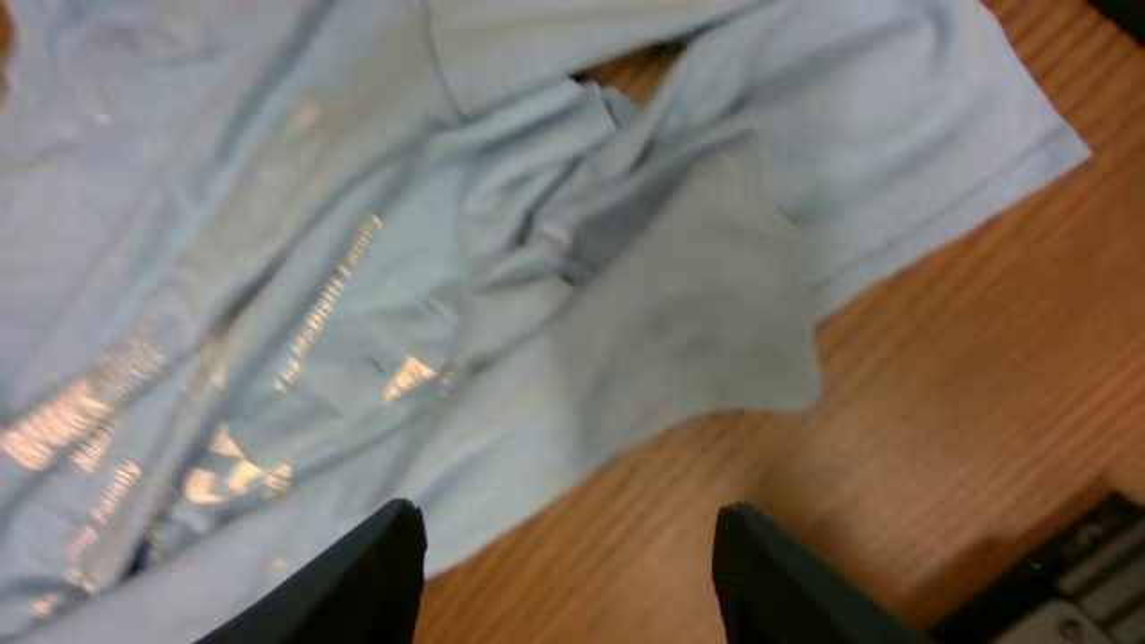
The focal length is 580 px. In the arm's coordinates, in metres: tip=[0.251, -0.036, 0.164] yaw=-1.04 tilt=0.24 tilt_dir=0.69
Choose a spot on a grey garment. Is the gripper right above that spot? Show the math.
Grey garment: pixel (423, 271)
Where the gripper would land: (584, 322)
Error right in the picture ≈ -0.074 m
Error up in the picture ≈ 0.022 m
Picture right, in the arm's axes = (cos(yaw), sin(yaw)) = (cos(-1.04), sin(-1.04)) = (0.506, -0.862)
Picture up, in the arm's axes = (-sin(yaw), cos(yaw)) = (0.862, 0.506)
Move = error right · picture right + error up · picture up = -0.074 · (0.506, -0.862) + 0.022 · (0.862, 0.506) = (-0.018, 0.075) m
Target = tip + move = (0.251, -0.036) + (-0.018, 0.075) = (0.233, 0.039) m
Length of the move = √((-0.018)² + 0.075²) = 0.077 m
Lined up (within 0.02 m)? 0.077 ≥ 0.02, so no
